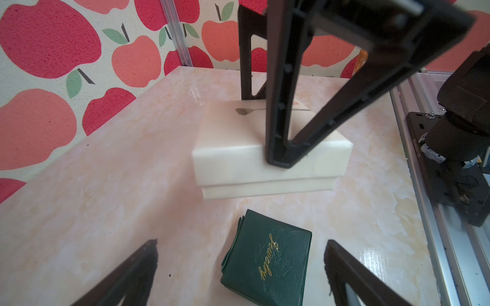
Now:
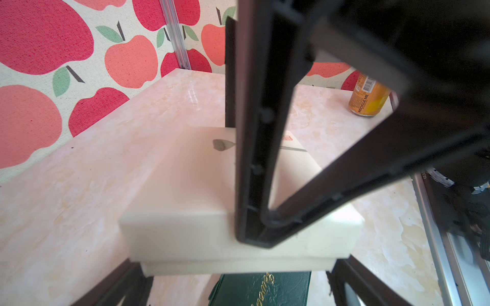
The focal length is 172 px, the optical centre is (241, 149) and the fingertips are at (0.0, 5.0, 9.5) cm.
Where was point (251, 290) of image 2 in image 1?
[258, 255]
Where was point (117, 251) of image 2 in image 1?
[137, 232]
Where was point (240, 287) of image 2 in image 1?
[248, 253]
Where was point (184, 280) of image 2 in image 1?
[199, 253]
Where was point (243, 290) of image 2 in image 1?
[251, 256]
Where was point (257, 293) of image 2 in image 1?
[264, 258]
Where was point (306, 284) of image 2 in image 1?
[306, 249]
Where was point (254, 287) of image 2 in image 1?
[261, 253]
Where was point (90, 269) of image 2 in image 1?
[115, 248]
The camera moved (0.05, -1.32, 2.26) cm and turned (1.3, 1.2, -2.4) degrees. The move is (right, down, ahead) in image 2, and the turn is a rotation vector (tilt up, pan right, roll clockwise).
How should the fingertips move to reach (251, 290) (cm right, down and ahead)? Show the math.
In image 1: (258, 255)
Lens distortion: small
Corrected for the turn = (258, 255) rotated by (-1.3, -1.2, 2.4) degrees = (250, 261)
Disparity in y = 261 - 290 = -29 px
Pixels from centre = 261 - 149 = 112 px
Depth = (focal length * move down - pixels from centre * move ahead) / disparity = (172 * (-1.32) - 112 * 2.26) / (-29) = (-227.04 - 253.12) / (-29) = -480.16 / (-29) = 16.6 cm
Right of the camera: about 0.9 cm
Down from the camera: about 12.8 cm
From the fingertips = (right, down, depth) - fingertips = (0.9, 12.8, 16.6) - (0.0, 5.0, 9.5) = (0.9, 7.8, 7.1) cm
Between the fingers? no
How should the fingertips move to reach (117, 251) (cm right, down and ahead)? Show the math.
In image 1: (137, 232)
Lens distortion: small
Corrected for the turn = (137, 232) rotated by (-1.3, -1.2, 2.4) degrees = (127, 233)
Disparity in y = 233 - 251 = -18 px
Pixels from centre = 233 - 149 = 84 px
Depth = (focal length * move down - pixels from centre * move ahead) / disparity = (172 * (-1.32) - 84 * 2.26) / (-18) = (-227.04 - 189.84) / (-18) = -416.88 / (-18) = 23.2 cm
Right of the camera: about -16.9 cm
Down from the camera: about 13.0 cm
From the fingertips = (right, down, depth) - fingertips = (-16.9, 13.0, 23.2) - (0.0, 5.0, 9.5) = (-16.9, 8.0, 13.7) cm
Between the fingers? no
